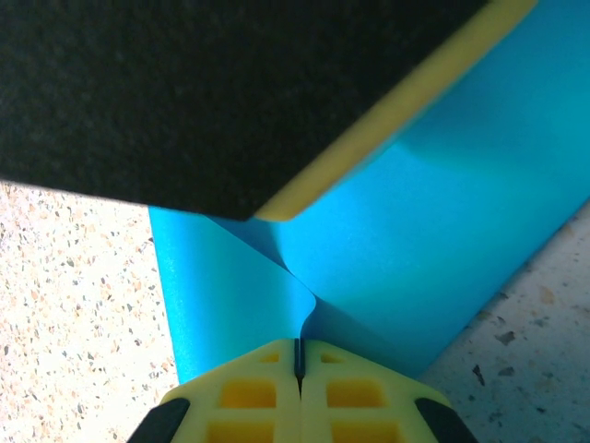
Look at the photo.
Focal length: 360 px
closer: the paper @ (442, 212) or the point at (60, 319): the paper @ (442, 212)
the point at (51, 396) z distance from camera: 0.156 m
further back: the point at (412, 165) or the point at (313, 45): the point at (412, 165)
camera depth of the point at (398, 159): 0.078 m
